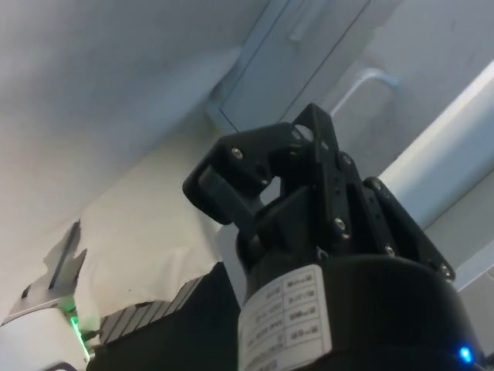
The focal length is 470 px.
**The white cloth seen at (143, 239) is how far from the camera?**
Measured from the camera, the white cloth seen at (143, 239) is 77.1 cm away.

